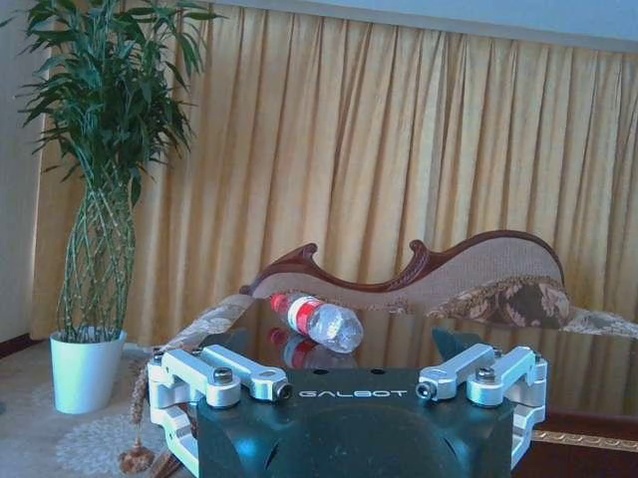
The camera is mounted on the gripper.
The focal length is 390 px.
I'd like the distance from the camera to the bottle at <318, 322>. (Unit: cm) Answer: 58.2 cm
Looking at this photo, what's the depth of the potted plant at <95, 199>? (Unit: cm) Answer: 184.4 cm
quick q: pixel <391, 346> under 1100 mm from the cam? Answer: Yes
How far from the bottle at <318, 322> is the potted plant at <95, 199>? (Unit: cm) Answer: 168.2 cm
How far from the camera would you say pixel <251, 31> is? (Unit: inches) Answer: 99.3 in
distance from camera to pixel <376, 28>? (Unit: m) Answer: 2.543 m
